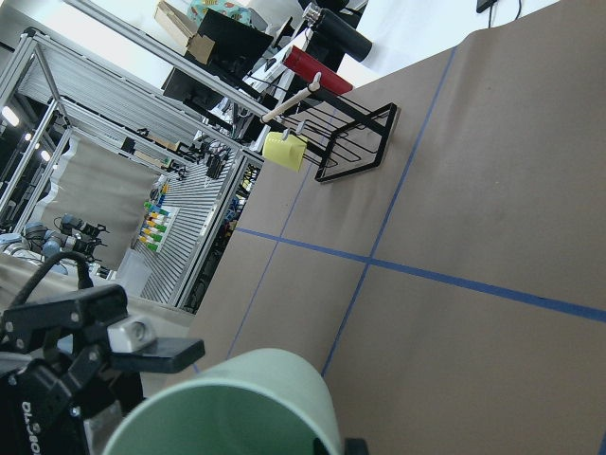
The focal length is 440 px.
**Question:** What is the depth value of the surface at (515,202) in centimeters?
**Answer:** 50.5

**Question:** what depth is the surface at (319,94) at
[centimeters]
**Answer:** 76.0

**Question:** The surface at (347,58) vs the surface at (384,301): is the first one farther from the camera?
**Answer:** yes

